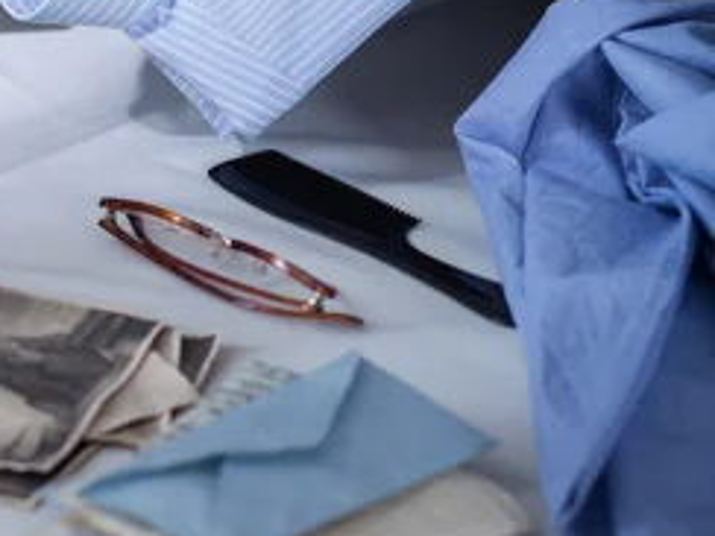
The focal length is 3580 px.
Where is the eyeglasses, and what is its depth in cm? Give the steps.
Location: (218, 256)
Endpoints: (101, 209), (358, 323)
Span in pixels = √((358 − 101)² + (323 − 209)²) = 281 px
Physical span ≈ 12.2 cm
Distance = focal length × physical span / span in pixels = 3580 × 12.2 / 281 = 155.4 cm
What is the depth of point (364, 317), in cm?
150.8
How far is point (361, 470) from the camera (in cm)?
136.7
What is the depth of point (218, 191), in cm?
161.3
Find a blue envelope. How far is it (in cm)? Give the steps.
Location: (291, 464)
Endpoints: (83, 499), (458, 417)
Span in pixels = √((458 − 83)² + (499 − 417)²) = 384 px
Physical span ≈ 14.6 cm
Distance = focal length × physical span / span in pixels = 3580 × 14.6 / 384 = 136.1 cm
